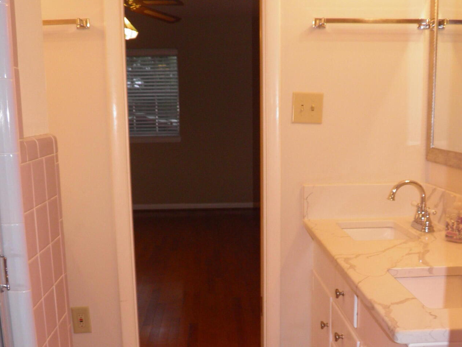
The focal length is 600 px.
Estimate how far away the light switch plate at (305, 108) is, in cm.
269.2
